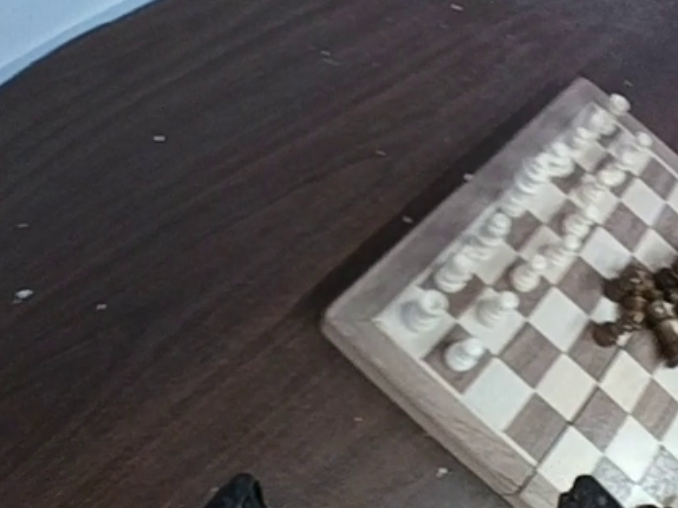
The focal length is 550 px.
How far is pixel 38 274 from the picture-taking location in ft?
1.028

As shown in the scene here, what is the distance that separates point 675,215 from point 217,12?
393 millimetres

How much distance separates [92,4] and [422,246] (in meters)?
0.345

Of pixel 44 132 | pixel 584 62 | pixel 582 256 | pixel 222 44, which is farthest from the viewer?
pixel 584 62

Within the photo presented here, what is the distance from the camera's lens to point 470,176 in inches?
13.50

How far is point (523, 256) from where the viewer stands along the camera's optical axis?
0.322 meters

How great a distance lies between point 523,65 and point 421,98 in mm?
105

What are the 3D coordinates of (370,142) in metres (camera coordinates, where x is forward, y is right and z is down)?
(0.375, 0.022, -0.077)

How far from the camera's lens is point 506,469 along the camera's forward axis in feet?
0.878

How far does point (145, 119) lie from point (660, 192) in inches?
14.84

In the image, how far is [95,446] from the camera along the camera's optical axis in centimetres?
27.7

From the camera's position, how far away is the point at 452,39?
428 millimetres

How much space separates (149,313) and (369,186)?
0.162m

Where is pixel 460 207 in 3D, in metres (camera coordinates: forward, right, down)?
(0.332, 0.075, -0.029)

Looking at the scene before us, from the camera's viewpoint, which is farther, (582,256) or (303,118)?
(303,118)

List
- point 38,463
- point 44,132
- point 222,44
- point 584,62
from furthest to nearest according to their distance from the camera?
point 584,62 → point 222,44 → point 44,132 → point 38,463

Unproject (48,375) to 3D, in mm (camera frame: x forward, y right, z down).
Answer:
(290, -172, 72)

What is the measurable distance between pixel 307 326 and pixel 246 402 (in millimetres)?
57

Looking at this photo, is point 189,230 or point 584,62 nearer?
point 189,230

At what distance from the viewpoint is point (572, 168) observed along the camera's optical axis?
0.354 meters

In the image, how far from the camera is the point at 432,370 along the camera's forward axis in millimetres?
289

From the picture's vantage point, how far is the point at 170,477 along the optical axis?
0.905ft
